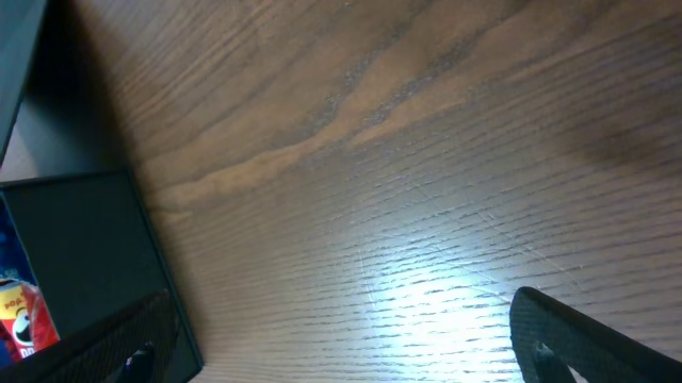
In the wrist camera image, what side-to-side and up-down translation aligns the tool tip with the lid? In cm, please. Count left and up as positive. Answer: 28.5, 7.6
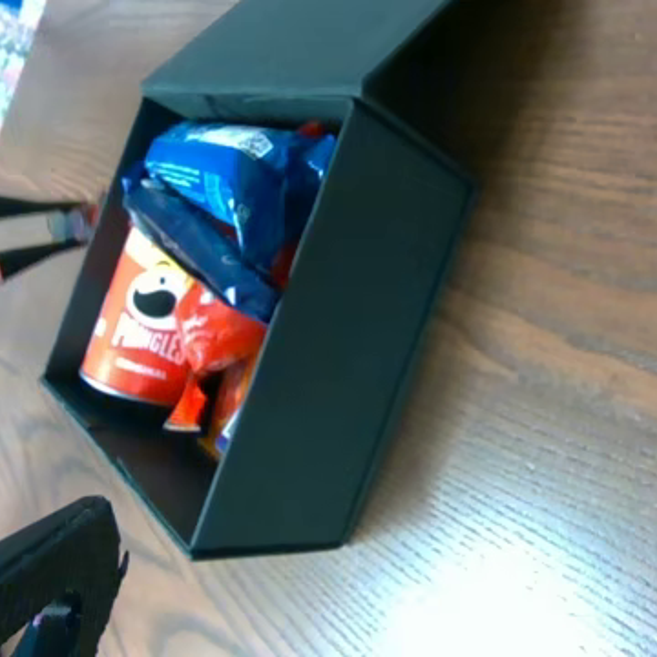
In the wrist camera image, what side-to-side and up-down translation aligns the tool tip with the blue packet at (172,221)? In cm, please. Count left and up as positive. Answer: 10.0, 0.4
